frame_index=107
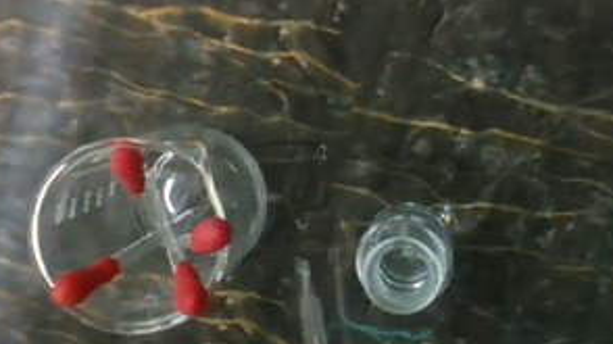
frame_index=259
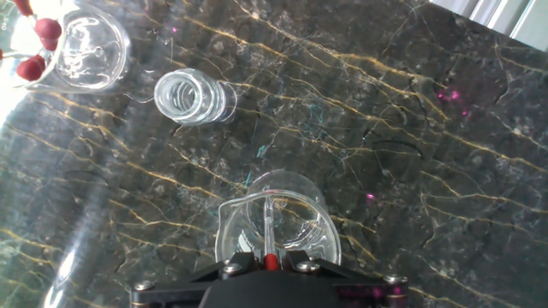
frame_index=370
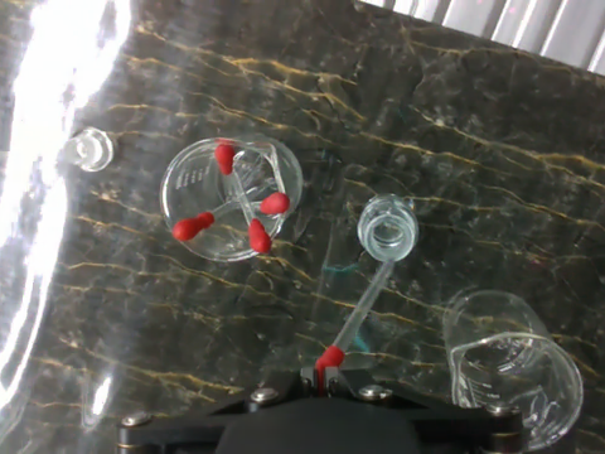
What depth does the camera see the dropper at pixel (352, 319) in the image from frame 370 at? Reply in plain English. 50.0 cm, roughly.
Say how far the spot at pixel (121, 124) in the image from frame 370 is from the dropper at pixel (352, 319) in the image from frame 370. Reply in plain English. I'd say 26.0 cm.
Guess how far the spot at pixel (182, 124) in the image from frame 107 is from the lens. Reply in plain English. Approximately 49.8 cm.
